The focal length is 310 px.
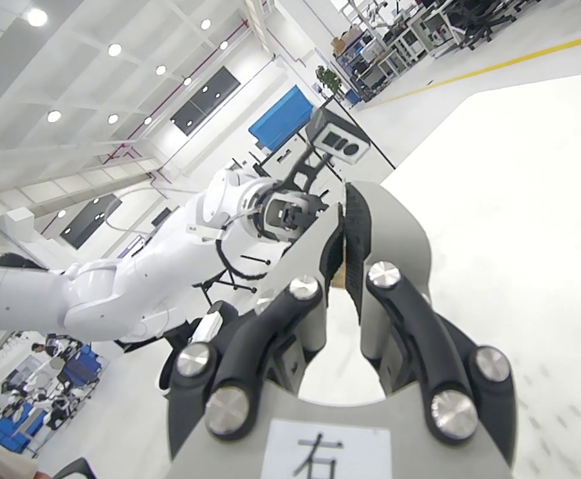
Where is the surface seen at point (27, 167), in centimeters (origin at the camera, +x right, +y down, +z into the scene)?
(-437.2, -118.7, 525.7)

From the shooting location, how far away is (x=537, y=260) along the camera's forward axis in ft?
0.770

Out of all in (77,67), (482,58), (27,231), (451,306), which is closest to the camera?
(451,306)

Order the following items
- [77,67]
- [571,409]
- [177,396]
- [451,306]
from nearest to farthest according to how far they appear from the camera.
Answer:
[177,396] < [571,409] < [451,306] < [77,67]

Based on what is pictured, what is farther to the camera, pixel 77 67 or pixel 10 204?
pixel 10 204

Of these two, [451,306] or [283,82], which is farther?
[283,82]

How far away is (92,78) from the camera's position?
4.787 metres

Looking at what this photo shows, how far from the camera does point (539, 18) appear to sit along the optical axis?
2.517 metres

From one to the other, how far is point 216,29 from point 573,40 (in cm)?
617.2

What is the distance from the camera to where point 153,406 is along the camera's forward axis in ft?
10.816

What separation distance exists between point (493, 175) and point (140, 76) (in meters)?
6.769

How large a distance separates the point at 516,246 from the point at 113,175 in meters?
7.658

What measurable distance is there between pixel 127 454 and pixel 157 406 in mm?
432

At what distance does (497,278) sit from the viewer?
26.0cm

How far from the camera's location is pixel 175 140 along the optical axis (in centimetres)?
665.7

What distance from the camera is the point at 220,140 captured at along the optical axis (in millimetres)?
6486

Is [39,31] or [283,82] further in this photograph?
[283,82]

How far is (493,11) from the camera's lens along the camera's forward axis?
3605 millimetres

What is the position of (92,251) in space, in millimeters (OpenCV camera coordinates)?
(-4030, 218, 6718)

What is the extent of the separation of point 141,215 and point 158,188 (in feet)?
2.210

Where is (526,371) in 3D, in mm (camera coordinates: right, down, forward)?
(161, 91, 194)

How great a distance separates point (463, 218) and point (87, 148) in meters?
7.247

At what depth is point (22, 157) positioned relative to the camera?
4.985 meters
